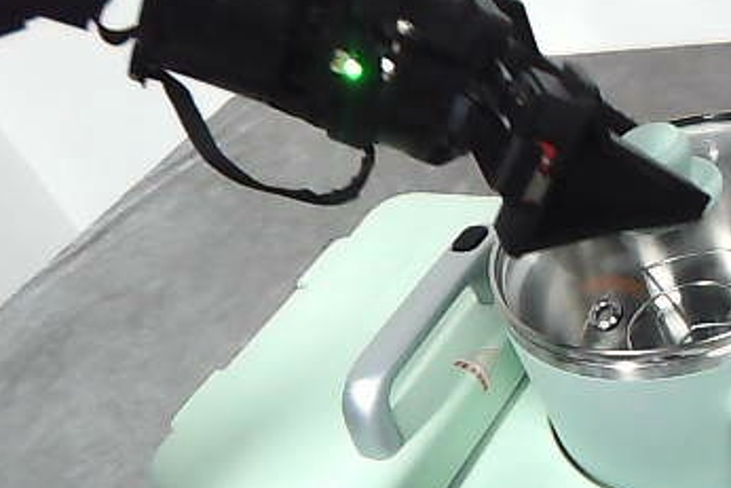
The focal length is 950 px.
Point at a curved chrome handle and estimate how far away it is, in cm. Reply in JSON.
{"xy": [368, 410], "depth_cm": 43.4}
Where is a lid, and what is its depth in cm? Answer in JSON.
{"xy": [622, 309], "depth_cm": 41.8}
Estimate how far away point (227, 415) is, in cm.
51.7
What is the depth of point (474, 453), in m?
0.47
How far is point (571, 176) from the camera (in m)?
0.36
